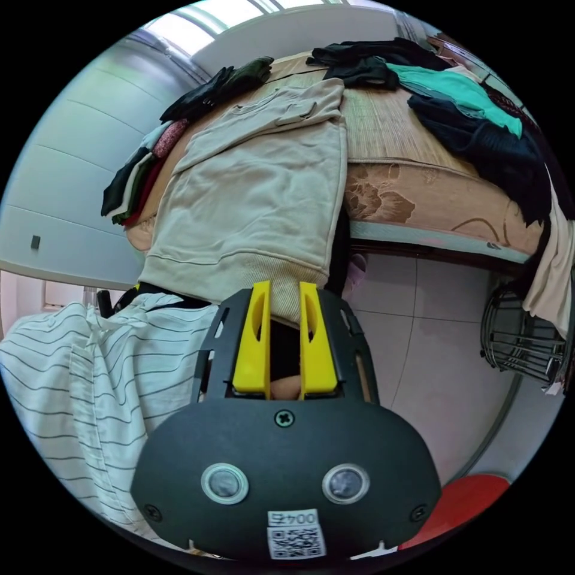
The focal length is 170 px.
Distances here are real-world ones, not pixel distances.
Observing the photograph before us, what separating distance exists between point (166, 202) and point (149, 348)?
546 millimetres

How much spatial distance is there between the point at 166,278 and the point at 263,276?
26.7cm

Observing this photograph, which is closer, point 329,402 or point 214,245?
point 329,402

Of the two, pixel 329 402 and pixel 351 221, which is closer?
pixel 329 402

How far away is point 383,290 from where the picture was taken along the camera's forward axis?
2.398 ft

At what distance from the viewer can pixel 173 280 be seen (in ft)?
1.02

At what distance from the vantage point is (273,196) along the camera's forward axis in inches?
10.57

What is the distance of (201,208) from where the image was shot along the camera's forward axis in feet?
1.15

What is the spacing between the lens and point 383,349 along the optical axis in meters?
0.69

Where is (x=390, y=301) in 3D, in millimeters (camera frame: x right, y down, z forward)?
(484, 46, 707)

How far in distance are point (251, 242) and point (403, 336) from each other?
779 mm

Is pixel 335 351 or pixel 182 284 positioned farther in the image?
pixel 182 284

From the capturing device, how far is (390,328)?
0.69m

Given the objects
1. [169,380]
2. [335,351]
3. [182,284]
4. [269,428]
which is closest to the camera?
[269,428]

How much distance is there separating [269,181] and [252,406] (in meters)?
0.35

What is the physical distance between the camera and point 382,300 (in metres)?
0.72

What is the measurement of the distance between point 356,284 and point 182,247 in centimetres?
67.7

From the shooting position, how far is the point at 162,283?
0.31 m

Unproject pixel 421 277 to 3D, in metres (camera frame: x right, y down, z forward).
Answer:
(0.645, -0.072, 0.657)

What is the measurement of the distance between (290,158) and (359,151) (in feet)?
0.45

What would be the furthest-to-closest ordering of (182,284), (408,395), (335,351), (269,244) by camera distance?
(408,395) > (182,284) > (269,244) > (335,351)

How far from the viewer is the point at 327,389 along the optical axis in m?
0.06

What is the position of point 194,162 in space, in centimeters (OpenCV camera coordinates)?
(-30.1, -41.5, 38.8)
